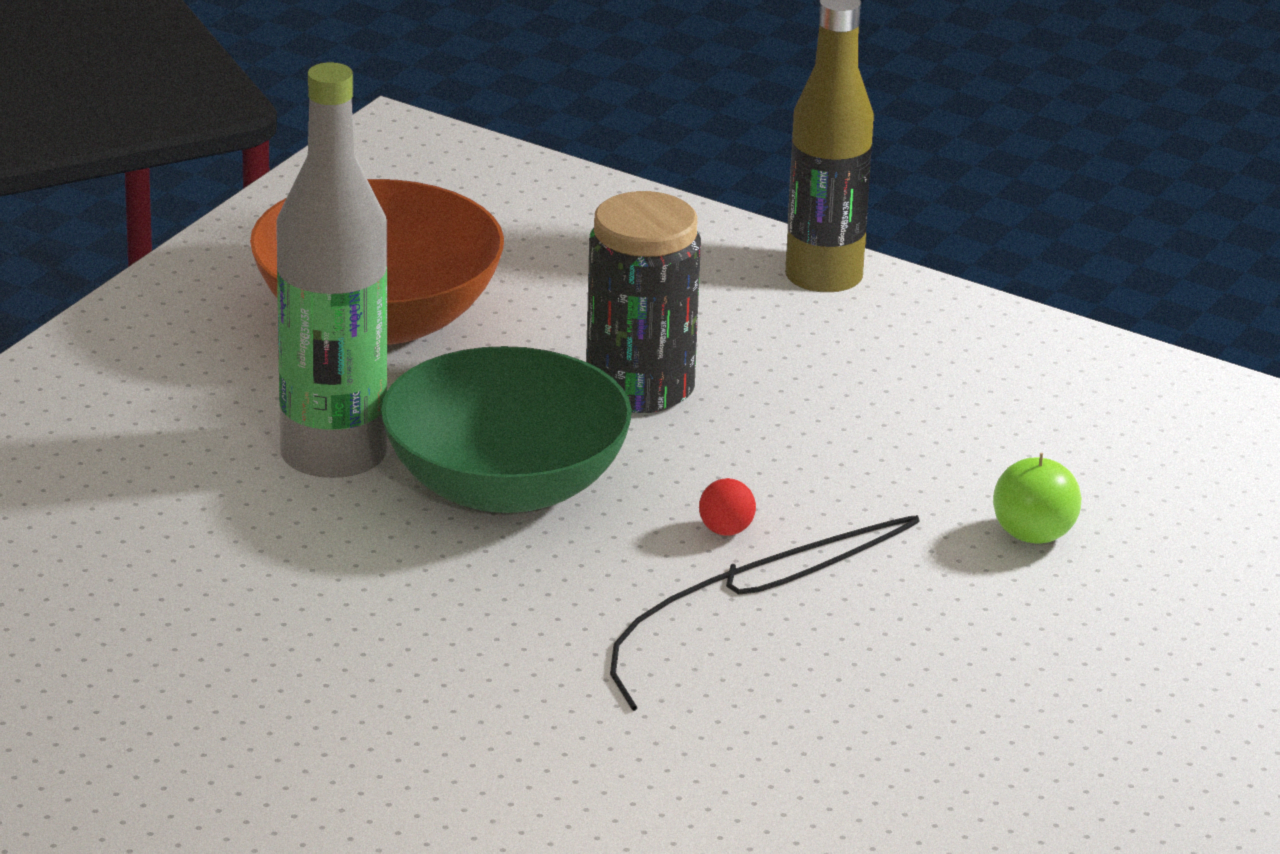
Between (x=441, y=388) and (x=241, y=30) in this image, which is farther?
(x=241, y=30)

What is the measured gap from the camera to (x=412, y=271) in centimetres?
331.8

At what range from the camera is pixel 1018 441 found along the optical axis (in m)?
3.155

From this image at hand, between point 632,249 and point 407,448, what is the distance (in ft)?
0.745

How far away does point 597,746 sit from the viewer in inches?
111.09

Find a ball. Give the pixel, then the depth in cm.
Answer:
(727, 506), 301.3 cm

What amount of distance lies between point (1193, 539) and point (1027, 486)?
13.2 centimetres

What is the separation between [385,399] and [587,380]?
0.150 meters

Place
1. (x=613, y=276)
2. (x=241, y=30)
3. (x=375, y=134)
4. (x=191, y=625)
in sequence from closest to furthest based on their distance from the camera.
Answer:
1. (x=191, y=625)
2. (x=613, y=276)
3. (x=375, y=134)
4. (x=241, y=30)

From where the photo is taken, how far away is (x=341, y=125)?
9.737 ft

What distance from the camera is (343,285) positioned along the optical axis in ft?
9.862

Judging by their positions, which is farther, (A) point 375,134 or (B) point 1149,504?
(A) point 375,134

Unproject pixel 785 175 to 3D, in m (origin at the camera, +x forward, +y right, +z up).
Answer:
(5.457, 0.182, 0.314)

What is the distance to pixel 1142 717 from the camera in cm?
286.7

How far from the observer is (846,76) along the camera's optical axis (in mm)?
3251

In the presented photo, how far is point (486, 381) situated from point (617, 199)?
0.161 m

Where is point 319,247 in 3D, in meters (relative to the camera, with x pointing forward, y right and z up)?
(2.989, -0.219, 0.123)

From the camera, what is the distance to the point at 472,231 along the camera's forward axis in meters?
3.299
